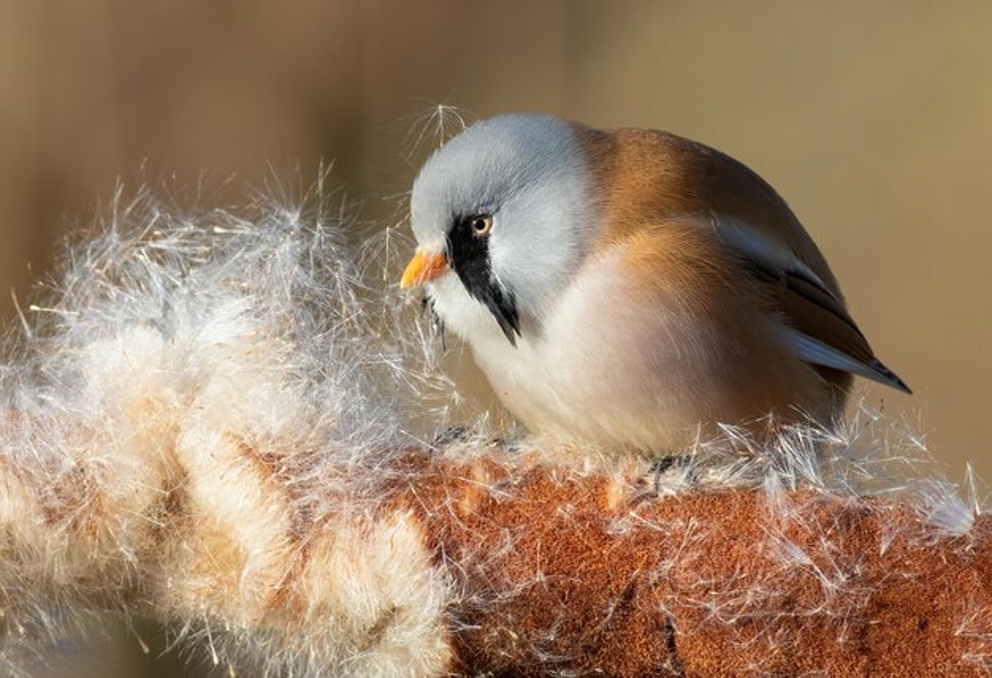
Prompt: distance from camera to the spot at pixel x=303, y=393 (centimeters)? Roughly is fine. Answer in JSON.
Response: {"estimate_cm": 23}

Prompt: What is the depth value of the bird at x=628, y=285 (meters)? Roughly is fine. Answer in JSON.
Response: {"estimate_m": 0.26}

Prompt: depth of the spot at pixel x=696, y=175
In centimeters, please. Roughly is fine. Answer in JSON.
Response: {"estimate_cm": 28}

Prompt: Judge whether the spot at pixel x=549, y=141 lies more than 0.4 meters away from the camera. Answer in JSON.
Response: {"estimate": false}

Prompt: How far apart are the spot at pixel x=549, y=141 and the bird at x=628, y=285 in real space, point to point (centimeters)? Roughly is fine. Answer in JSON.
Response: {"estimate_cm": 2}

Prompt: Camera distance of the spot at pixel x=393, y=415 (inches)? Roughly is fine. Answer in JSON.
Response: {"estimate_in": 9}

